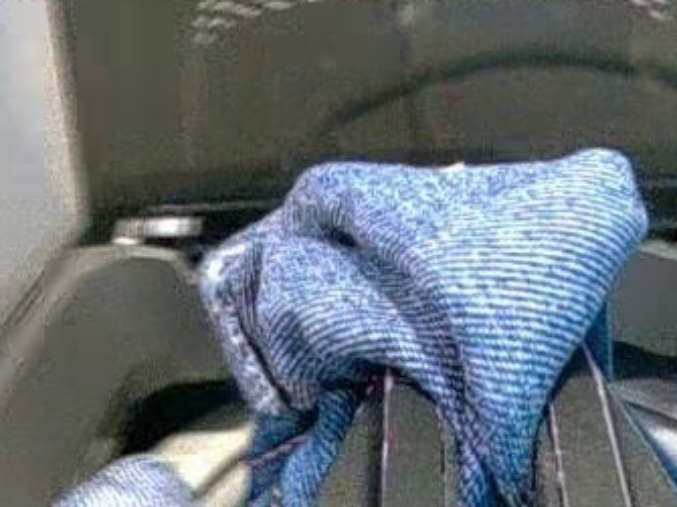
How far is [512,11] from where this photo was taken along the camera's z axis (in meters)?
0.440

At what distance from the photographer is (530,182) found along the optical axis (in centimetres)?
9.3

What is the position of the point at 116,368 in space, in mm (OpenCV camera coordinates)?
(-115, 59, 434)

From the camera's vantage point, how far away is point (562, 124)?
0.465 meters

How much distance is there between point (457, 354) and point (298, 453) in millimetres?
34

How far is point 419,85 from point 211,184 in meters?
0.128

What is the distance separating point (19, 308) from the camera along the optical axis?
0.433 meters

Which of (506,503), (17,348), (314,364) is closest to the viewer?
(506,503)

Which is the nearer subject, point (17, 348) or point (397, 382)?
point (397, 382)

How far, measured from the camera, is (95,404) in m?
0.415

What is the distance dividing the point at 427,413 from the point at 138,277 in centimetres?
38.2

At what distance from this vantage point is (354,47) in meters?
0.444

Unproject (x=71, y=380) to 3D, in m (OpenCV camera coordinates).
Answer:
(-0.127, 0.061, 0.402)

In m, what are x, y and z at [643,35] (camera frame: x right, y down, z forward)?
(0.169, -0.121, 0.446)

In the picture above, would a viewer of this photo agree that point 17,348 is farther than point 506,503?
Yes

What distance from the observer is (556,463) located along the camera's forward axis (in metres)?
0.075

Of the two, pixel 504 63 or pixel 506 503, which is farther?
pixel 504 63

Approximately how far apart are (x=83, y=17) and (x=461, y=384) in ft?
1.343

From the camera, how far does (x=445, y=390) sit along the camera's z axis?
8.2 cm

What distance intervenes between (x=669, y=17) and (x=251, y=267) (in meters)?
0.400

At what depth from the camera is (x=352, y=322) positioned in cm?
9.2

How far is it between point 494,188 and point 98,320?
36.5 centimetres

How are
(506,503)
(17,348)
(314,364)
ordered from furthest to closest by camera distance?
1. (17,348)
2. (314,364)
3. (506,503)
